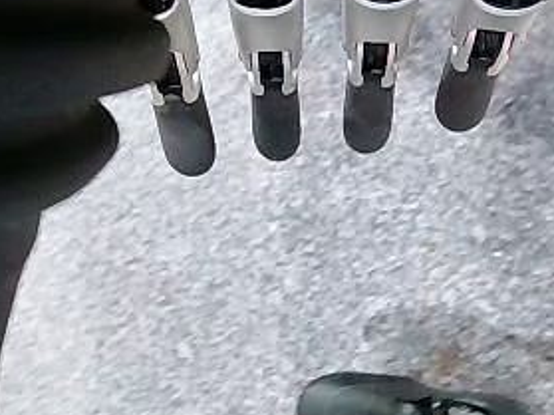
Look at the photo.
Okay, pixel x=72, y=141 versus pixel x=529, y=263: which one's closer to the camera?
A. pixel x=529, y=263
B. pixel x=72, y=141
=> B
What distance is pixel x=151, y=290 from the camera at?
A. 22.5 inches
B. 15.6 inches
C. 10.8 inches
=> A
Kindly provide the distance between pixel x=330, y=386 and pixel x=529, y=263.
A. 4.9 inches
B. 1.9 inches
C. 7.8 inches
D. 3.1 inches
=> C
